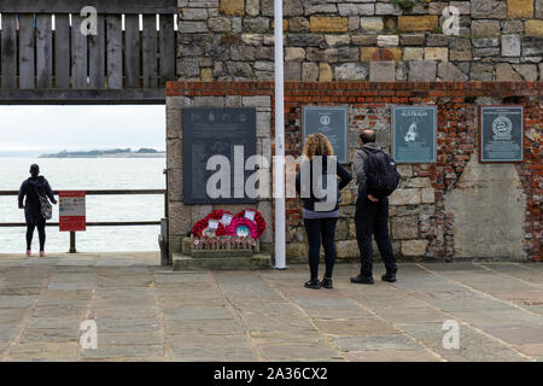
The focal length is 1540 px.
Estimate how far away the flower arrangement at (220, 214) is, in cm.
1920.3
